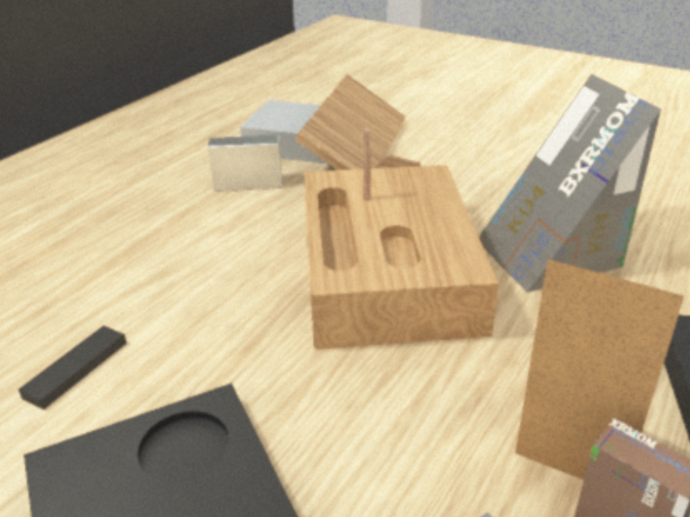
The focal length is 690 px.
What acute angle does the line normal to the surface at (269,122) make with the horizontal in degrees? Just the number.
88
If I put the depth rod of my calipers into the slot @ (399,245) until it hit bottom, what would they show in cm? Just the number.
1
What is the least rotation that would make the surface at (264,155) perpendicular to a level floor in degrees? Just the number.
0
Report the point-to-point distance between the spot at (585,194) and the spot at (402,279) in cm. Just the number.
15
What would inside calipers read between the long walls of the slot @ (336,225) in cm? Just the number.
2
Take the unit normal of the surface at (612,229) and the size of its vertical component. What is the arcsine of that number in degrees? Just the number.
0
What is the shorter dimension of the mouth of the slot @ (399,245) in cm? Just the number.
2
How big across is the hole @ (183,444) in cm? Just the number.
5
